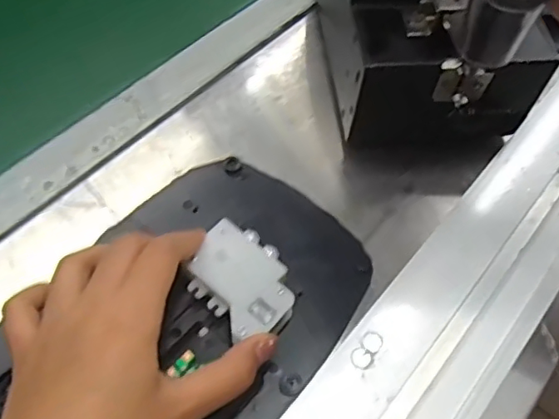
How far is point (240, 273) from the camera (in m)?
0.31
